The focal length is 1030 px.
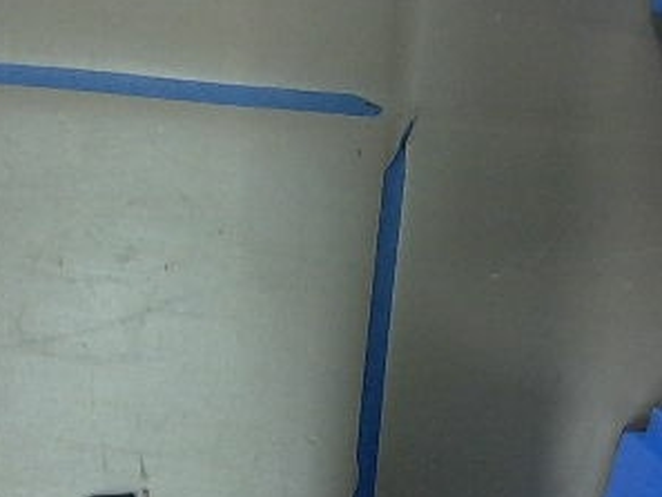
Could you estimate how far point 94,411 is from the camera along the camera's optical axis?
18.31 inches

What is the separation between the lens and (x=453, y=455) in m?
0.47

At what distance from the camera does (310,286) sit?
45.9 centimetres

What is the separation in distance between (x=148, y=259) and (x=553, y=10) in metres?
0.21

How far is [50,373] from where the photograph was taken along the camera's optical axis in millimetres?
464

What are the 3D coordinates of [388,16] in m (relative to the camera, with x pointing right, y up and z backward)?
(0.025, 0.102, -0.447)

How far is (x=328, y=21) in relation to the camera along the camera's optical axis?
0.45 metres

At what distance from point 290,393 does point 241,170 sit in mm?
102

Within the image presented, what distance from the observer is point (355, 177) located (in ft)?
1.49

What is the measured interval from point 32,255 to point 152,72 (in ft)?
0.32

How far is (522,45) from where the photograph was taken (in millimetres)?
448

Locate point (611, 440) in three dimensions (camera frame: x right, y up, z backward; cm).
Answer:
(12.6, -8.6, -46.5)

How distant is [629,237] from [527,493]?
124mm

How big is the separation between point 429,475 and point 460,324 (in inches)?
2.74

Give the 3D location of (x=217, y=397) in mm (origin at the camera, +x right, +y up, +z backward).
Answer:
(-50, -66, -464)

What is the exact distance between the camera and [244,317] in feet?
1.51

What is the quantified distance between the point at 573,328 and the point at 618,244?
4.3 cm

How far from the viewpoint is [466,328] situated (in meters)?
0.46
